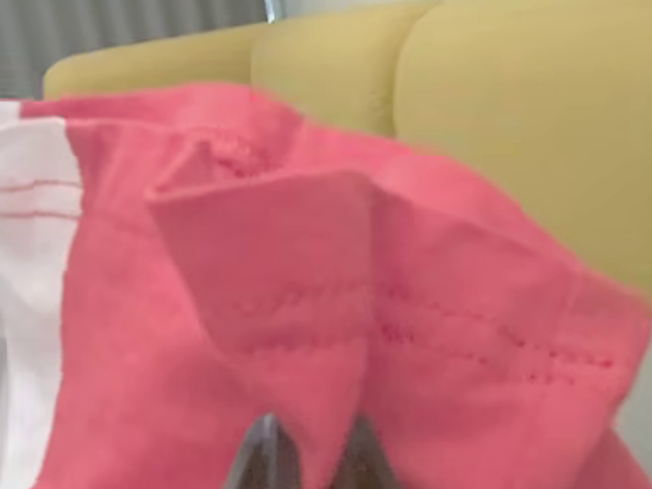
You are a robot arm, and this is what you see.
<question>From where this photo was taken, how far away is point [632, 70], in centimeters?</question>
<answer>90.8 cm</answer>
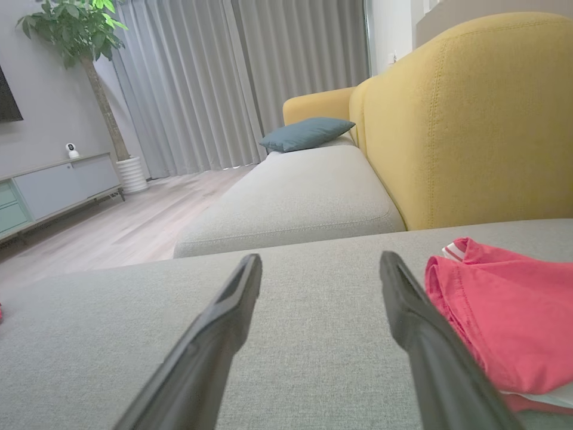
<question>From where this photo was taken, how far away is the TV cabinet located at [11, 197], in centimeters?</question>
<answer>211.4 cm</answer>
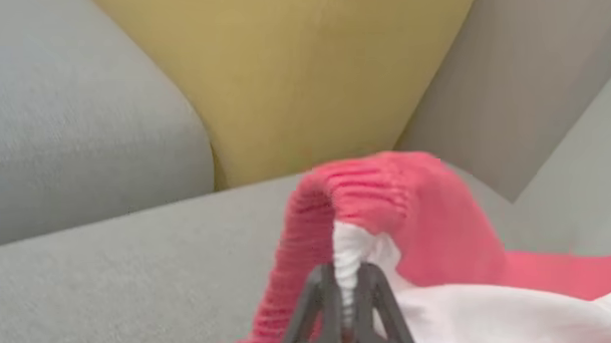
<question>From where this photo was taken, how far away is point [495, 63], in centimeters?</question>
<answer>72.0 cm</answer>
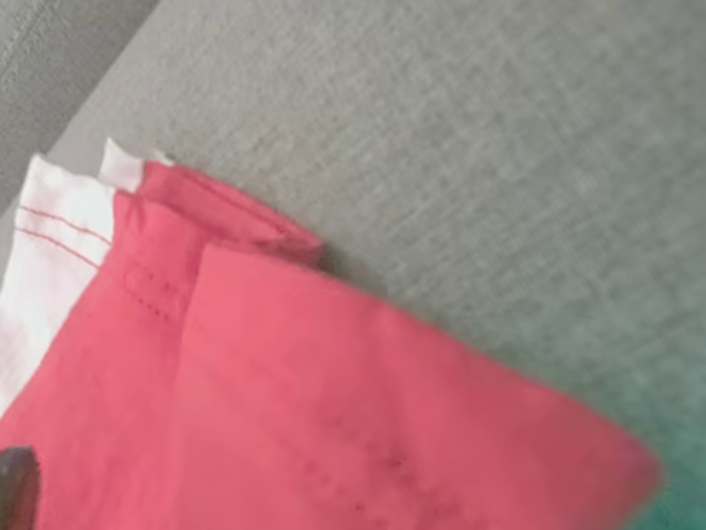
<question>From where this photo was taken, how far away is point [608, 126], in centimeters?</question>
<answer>9.5 cm</answer>
